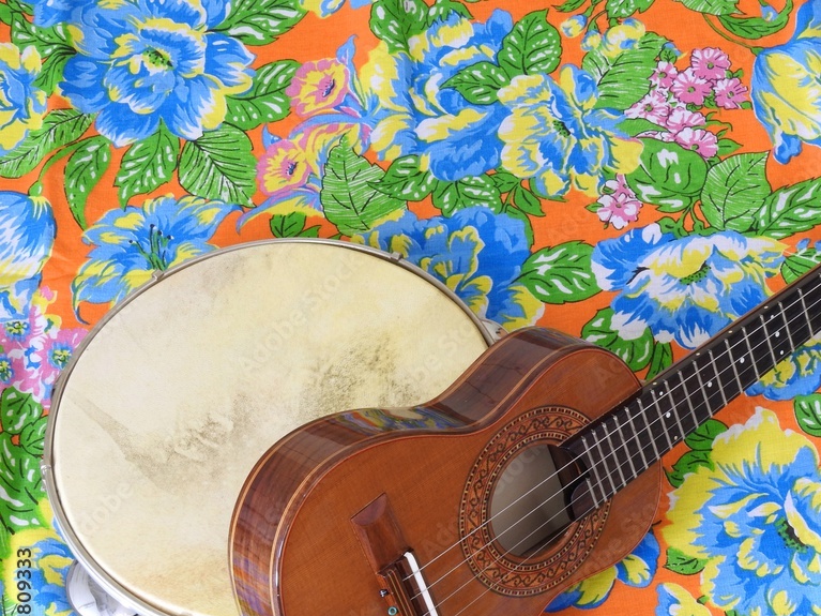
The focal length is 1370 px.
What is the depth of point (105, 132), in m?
0.980
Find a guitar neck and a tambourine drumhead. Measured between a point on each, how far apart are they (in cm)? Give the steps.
Guitar neck: pixel (721, 370), depth ≈ 88.3 cm
Tambourine drumhead: pixel (228, 403), depth ≈ 83.0 cm
Gap in the image plane ≈ 30.7 cm
Depth gap = 88.3 - 83.0 = 5.3 cm
Straight-line distance = sqrt(gap in the image plane^2 + depth gap^2) = sqrt(30.7^2 + 5.3^2) = 31.2 cm
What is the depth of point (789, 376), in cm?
98.2
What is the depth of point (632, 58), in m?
1.028
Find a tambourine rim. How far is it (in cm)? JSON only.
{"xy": [57, 397], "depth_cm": 82.3}
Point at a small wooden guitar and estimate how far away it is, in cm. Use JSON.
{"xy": [515, 487], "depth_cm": 85.6}
